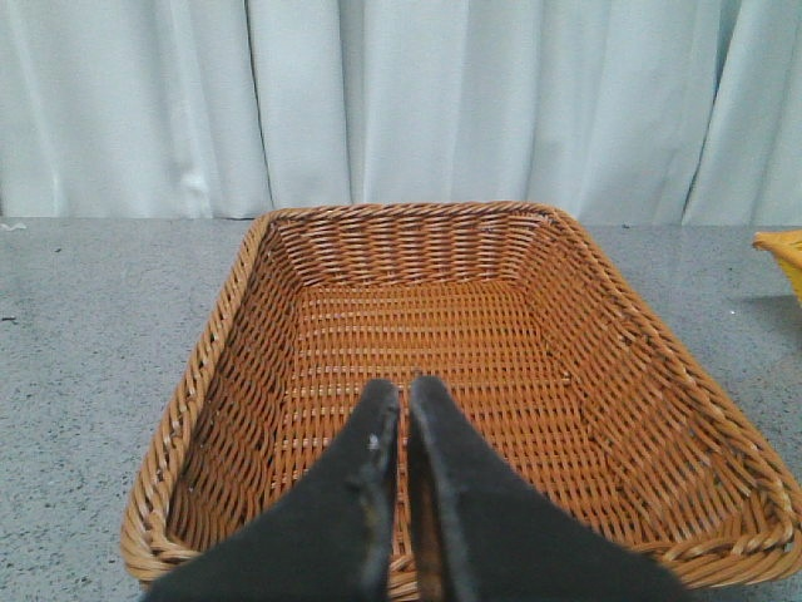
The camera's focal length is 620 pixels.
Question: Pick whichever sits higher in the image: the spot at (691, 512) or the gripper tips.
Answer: The gripper tips

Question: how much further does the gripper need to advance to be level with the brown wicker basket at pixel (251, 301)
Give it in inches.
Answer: 10.0 inches

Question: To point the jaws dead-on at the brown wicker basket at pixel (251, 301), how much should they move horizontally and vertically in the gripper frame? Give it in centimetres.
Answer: Left: 8.9 centimetres and down: 7.6 centimetres

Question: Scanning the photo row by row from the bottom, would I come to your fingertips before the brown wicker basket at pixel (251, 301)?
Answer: Yes

